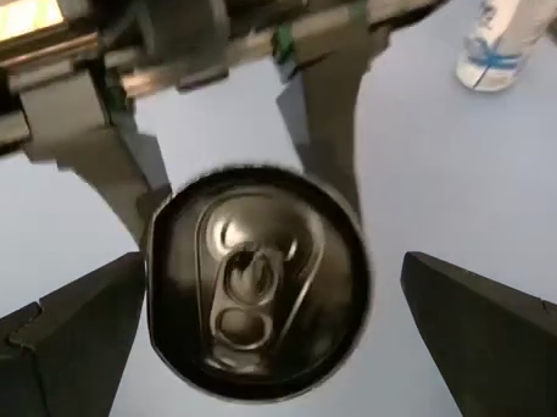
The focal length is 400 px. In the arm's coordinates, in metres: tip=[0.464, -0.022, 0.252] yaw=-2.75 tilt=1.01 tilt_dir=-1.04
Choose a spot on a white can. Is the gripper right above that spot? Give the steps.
White can: at (522, 0)
Going straight down, the gripper lands at: (273, 270)
Offset right in the image ≈ 0.206 m
Offset up in the image ≈ 0.273 m
Image right, in the arm's axes = (cos(yaw), sin(yaw)) = (cos(-2.75), sin(-2.75)) = (-0.924, -0.382)
Image up, in the arm's axes = (-sin(yaw), cos(yaw)) = (0.382, -0.924)
Move = offset right · image right + offset up · image up = 0.206 · (-0.924, -0.382) + 0.273 · (0.382, -0.924) = (-0.086, -0.331) m
Goal = tip + move = (0.464, -0.022) + (-0.086, -0.331) = (0.378, -0.353) m
Length of the move = √((-0.086)² + (-0.331)²) = 0.342 m
Lined up (within 0.02 m)? 0.342 ≥ 0.02, so no
